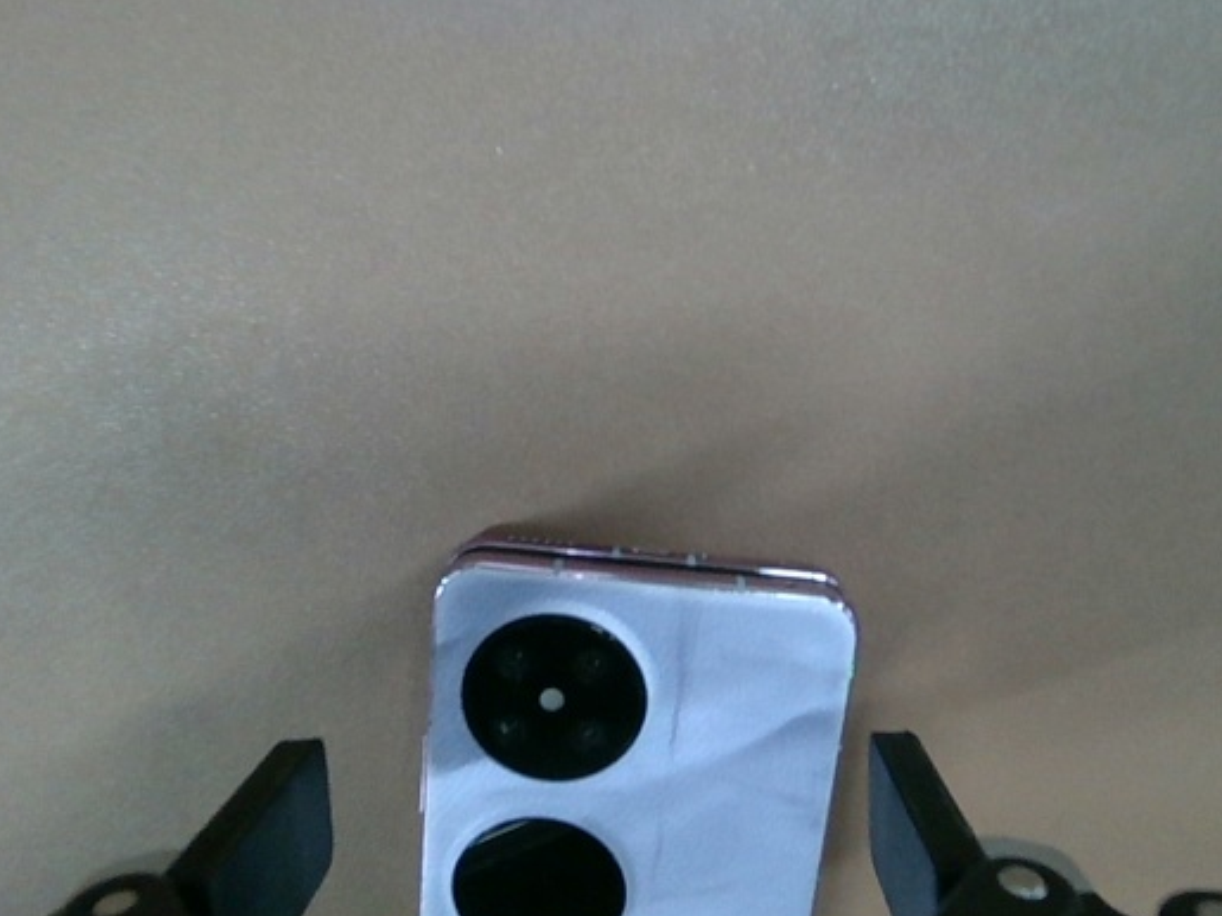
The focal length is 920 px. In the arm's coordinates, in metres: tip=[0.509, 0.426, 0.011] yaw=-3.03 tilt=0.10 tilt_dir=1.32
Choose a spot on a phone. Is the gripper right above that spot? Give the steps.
Phone: at (637, 720)
Going straight down, the gripper lands at: (600, 751)
Offset right in the picture ~ 0.007 m
Offset up in the picture ~ 0.010 m
Picture right, in the arm's axes = (cos(yaw), sin(yaw)) = (cos(-3.03), sin(-3.03)) = (-0.994, -0.111)
Picture up, in the arm's axes = (-sin(yaw), cos(yaw)) = (0.111, -0.994)
Move = offset right * picture right + offset up * picture up = 0.007 * (-0.994, -0.111) + 0.010 * (0.111, -0.994) = (-0.006, -0.011) m
Target = tip + move = (0.509, 0.426) + (-0.006, -0.011) = (0.503, 0.415) m
Distance to move = sqrt((-0.006)**2 + (-0.011)**2) = 0.013 m
Lined up (within 0.02 m)? 0.013 < 0.02, so yes
